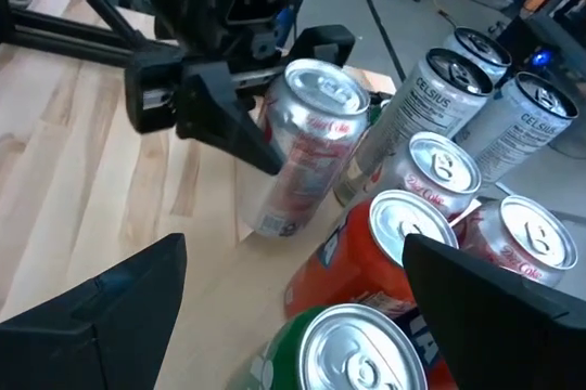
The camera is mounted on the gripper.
To shrink the gap between the silver lid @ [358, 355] and the tall silver can @ [527, 114], which way in the picture should the silver lid be slid, left or right?
Right.
To approach the silver Diet Coke can @ [510, 233] from its side facing toward the gripper, should you come in from the right or left, in the camera's view?
Left.
If a fog effect that thickens with distance were added to this image, which of the silver lid or the tall silver can @ [527, 114] would stay more clearly visible?
The silver lid.
In the OpenGL convention, where the camera looks down the negative z axis, which object has the more negative z value, the silver lid or the silver Diet Coke can @ [510, 233]?
The silver Diet Coke can.
If the tall silver can @ [527, 114] tows the silver lid behind it, which way is the pair heading in the image, right or left?
Right.
Suppose a grasp at the current spot misses the silver Diet Coke can @ [510, 233]. Seen from the camera, which side of the empty grasp is the silver Diet Coke can @ [510, 233] on, left or right?
Right.
